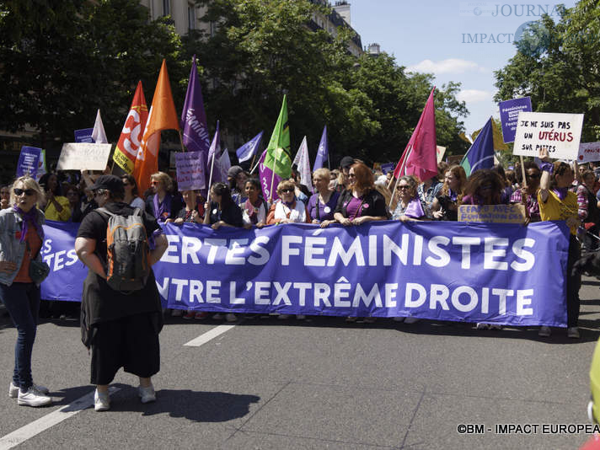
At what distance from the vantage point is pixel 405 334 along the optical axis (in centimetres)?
700

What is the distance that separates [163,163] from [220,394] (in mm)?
30163

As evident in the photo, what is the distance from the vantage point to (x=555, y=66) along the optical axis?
3690 cm

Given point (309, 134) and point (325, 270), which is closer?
point (325, 270)

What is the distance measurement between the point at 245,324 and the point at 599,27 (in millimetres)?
11780

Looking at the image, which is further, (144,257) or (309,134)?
(309,134)

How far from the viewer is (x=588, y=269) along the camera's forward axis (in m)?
2.85

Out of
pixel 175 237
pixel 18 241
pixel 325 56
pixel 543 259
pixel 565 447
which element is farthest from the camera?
pixel 325 56

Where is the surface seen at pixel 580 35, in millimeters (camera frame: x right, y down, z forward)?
(6994, -4724, 16572)

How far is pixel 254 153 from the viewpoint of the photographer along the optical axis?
53.3 ft

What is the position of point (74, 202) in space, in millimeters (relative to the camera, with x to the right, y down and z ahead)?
(-3154, -312, 9167)

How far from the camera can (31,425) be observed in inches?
172

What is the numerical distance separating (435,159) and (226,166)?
19.8ft

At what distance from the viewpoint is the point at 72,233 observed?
8.37 metres

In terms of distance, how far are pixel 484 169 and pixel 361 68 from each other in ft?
152

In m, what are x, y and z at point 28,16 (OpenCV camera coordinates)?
(-4.99, -3.83, 12.01)

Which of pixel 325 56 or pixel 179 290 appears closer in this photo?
pixel 179 290

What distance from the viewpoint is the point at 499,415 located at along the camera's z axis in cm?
449

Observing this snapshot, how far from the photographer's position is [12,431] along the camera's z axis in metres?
4.26

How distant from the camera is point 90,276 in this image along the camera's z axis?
184 inches

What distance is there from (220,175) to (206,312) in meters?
2.42

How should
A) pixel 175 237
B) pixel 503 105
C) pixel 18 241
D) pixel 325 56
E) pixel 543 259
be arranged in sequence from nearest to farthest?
1. pixel 18 241
2. pixel 543 259
3. pixel 175 237
4. pixel 503 105
5. pixel 325 56

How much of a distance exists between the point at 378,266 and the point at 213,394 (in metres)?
2.98
